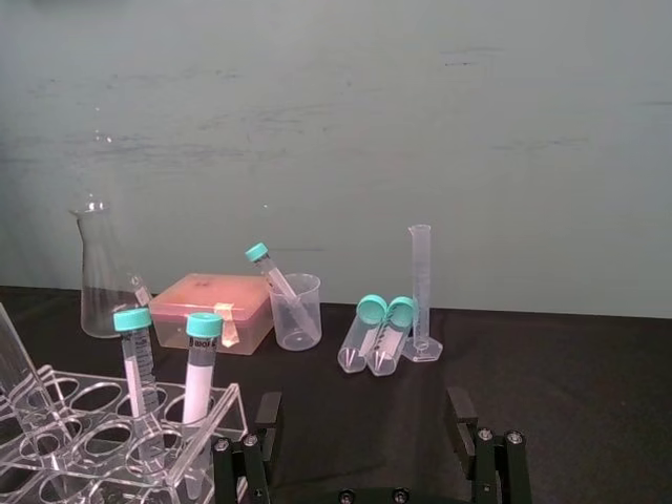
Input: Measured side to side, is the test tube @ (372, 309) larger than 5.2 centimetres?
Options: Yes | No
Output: No
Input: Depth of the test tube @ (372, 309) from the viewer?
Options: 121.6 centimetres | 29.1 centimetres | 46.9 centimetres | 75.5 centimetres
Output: 46.9 centimetres
